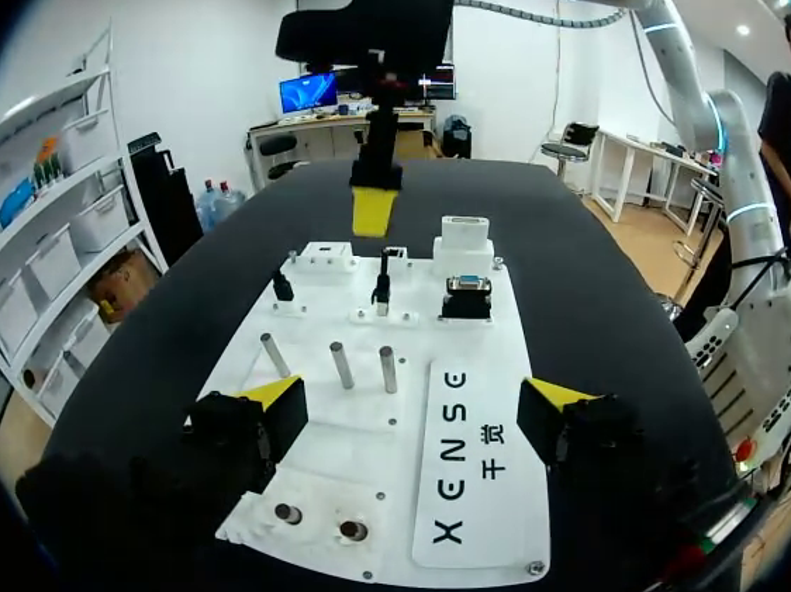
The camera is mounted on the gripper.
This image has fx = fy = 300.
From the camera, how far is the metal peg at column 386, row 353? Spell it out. Seventeen centimetres.
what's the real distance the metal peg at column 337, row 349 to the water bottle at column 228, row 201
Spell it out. One hundred ninety-eight centimetres.
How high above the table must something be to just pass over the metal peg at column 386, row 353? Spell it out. Five centimetres.
